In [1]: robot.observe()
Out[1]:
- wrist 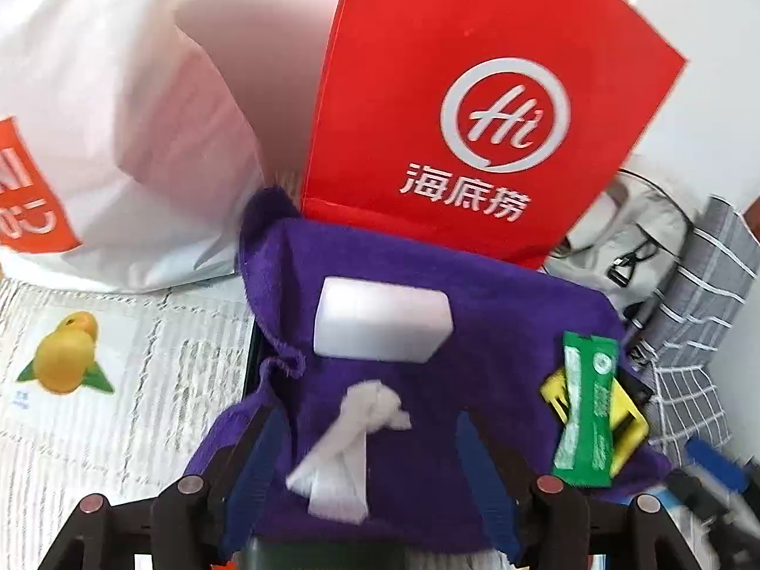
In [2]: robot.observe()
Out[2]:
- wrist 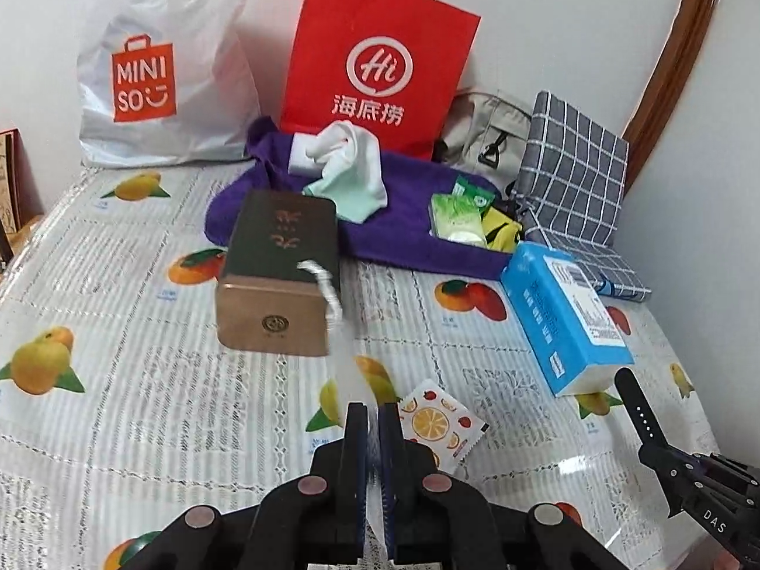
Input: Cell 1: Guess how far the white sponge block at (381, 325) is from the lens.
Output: It's about 0.212 m away.
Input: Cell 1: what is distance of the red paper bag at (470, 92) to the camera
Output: I'd estimate 0.171 m.
